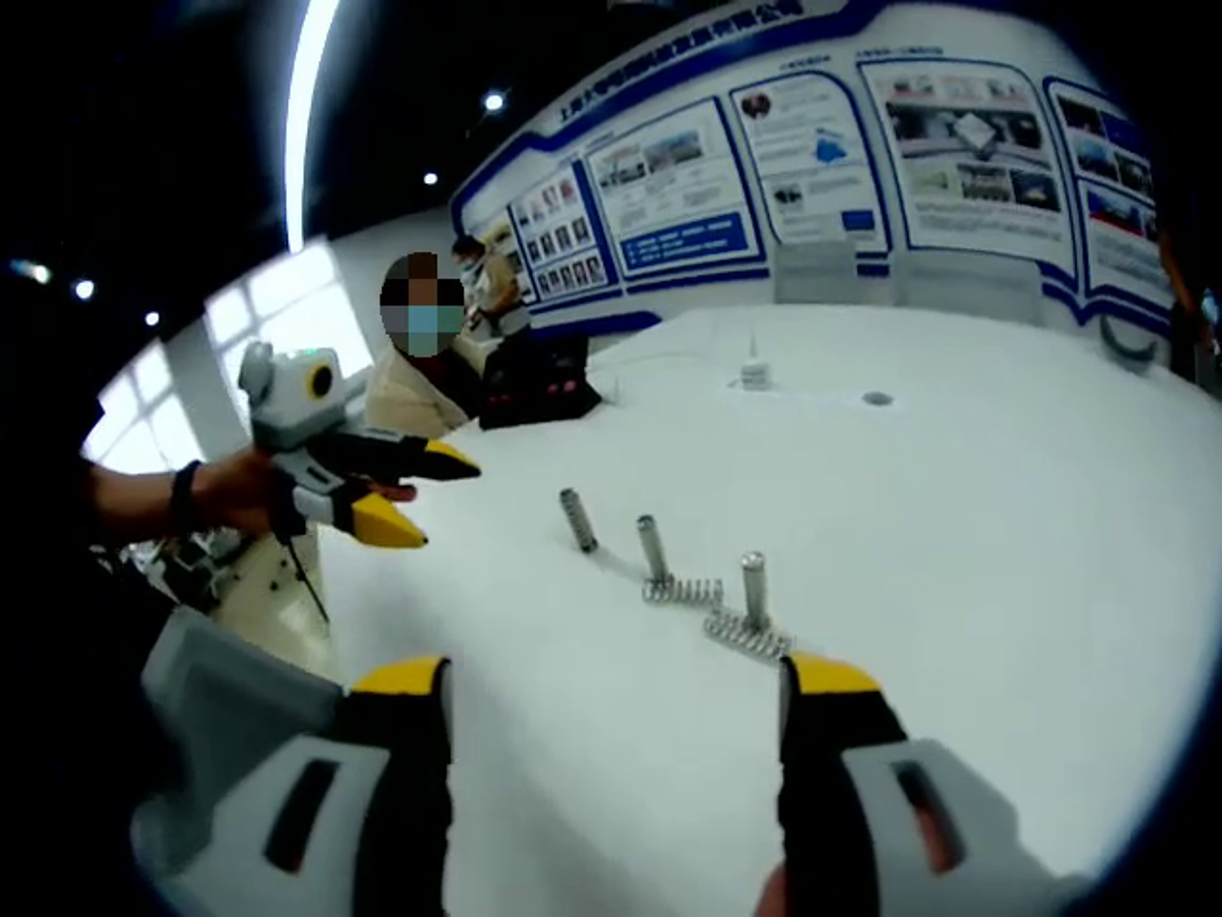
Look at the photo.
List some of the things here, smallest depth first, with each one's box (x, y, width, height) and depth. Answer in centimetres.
1. metal cylindrical pin: [741, 552, 30, 78], 19.0 cm
2. metal spring: [705, 613, 89, 50], 22.3 cm
3. metal cylindrical pin: [638, 514, 32, 69], 24.7 cm
4. metal spring: [643, 577, 81, 31], 25.4 cm
5. metal cylindrical pin: [559, 489, 39, 65], 30.6 cm
6. black case: [479, 332, 122, 98], 65.0 cm

